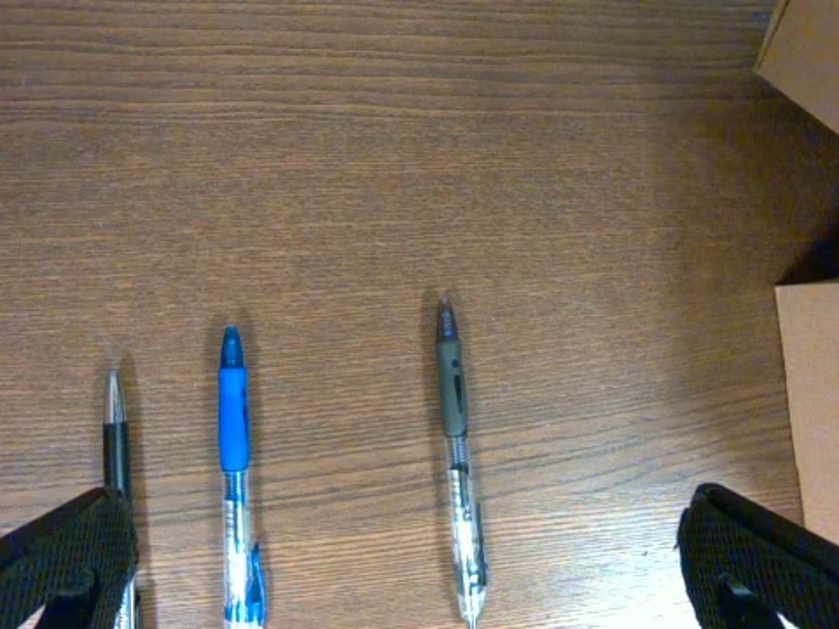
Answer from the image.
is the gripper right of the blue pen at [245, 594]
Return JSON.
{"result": true}
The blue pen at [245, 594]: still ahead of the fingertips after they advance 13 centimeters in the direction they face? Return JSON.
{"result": false}
